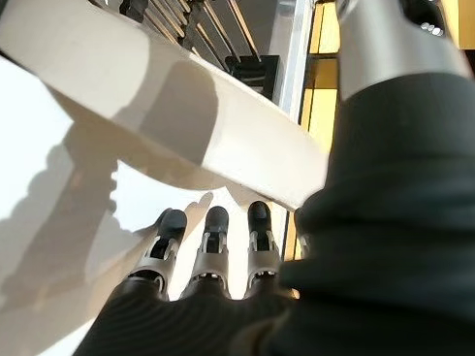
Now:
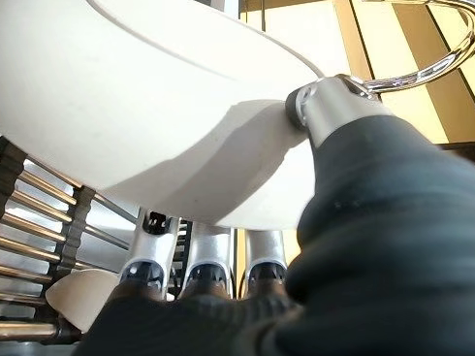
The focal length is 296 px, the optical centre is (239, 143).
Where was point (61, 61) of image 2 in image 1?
out of view
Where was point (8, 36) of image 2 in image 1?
out of view
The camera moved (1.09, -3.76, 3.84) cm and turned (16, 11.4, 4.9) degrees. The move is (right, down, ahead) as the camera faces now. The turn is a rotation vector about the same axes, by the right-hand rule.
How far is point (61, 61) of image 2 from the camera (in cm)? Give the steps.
Match in image 1: out of view, so can't triangulate
Depth ≈ 8.9 cm
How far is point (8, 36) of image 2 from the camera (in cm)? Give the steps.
Match in image 1: out of view, so can't triangulate
Depth ≈ 9.2 cm
